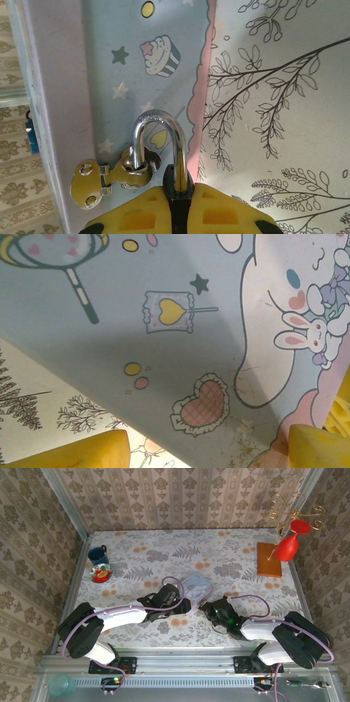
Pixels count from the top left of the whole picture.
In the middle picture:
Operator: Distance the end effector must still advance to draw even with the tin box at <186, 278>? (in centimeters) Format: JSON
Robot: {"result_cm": 0.9}
